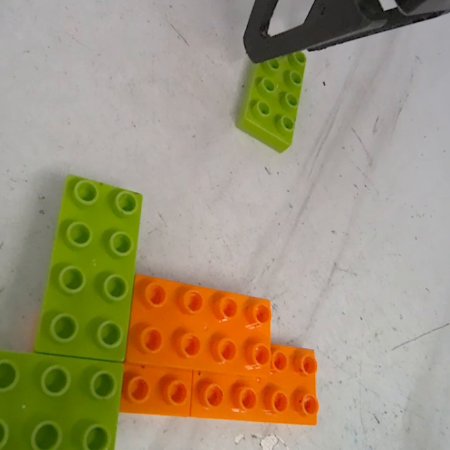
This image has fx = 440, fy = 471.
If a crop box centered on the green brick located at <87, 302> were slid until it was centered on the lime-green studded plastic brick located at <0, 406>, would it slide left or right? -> left
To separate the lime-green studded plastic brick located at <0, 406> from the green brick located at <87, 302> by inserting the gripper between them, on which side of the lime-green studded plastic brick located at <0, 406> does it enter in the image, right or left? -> right
